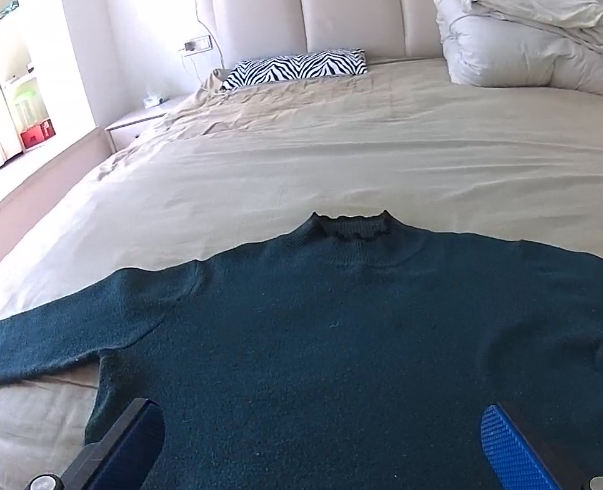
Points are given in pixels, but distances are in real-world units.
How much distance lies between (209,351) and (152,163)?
2.197 ft

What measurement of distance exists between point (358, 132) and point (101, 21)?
2217 mm

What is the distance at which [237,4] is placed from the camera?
1688mm

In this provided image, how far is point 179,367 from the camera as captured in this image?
1.116 feet

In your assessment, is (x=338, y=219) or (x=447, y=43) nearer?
(x=338, y=219)

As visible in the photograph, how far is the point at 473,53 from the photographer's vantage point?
1.110 meters

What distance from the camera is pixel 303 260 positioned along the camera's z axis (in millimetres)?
452

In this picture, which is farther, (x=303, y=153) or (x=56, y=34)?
(x=56, y=34)

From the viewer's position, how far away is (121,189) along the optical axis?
30.54 inches

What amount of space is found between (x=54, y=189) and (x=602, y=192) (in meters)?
2.028

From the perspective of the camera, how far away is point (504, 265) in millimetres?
391

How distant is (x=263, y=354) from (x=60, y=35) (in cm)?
240.1

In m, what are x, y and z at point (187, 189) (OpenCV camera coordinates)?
(-0.215, -0.108, 0.705)

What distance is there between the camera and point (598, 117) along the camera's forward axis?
0.815 meters

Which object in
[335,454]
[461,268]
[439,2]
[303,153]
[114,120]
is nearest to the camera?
[335,454]

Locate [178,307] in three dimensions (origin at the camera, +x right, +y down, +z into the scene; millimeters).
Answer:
(-136, 66, 408)

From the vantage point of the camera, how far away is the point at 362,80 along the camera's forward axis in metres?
1.345

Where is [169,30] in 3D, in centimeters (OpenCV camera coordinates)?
(-79.9, -131.4, 198.9)

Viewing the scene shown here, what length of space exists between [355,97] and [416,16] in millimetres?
855

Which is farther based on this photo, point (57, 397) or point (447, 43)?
point (447, 43)

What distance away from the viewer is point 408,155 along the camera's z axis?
68.3cm

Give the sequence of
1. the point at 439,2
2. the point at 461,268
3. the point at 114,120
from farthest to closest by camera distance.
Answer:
the point at 114,120 > the point at 439,2 > the point at 461,268

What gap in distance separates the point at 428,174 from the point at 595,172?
33.4 cm
